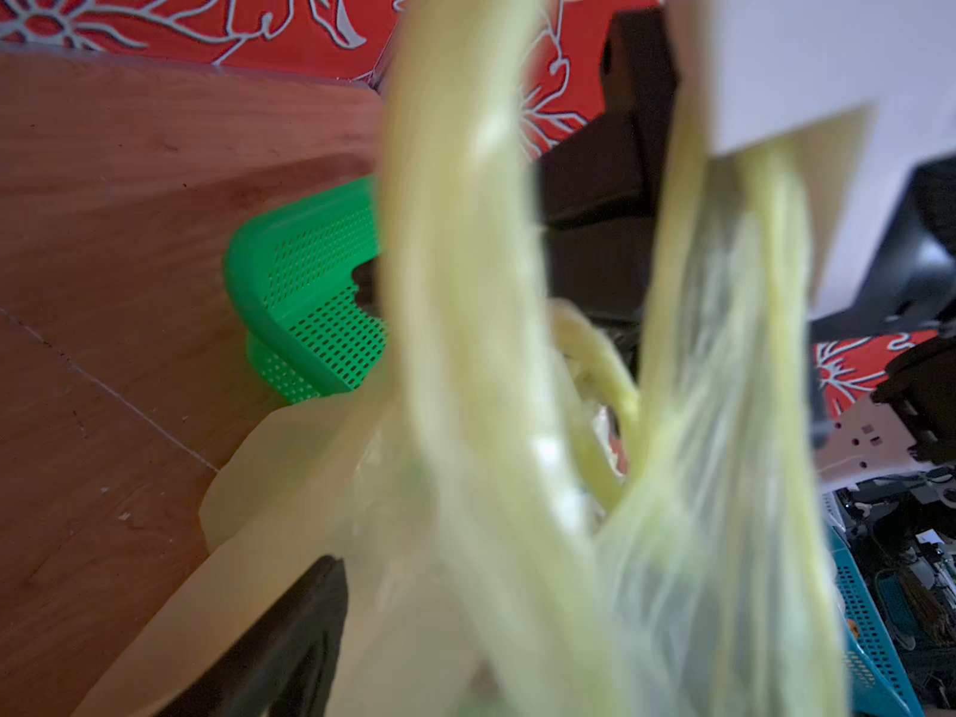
[request] need the TCP aimed at the green basket @ x=303, y=240, camera frame up or down?
[reply] Up.
[request] By how much should the gripper move forward to bring its tips level with the green basket @ x=303, y=240 in cm? Roughly is fine. Spell it out.
[reply] Twenty-six centimetres.
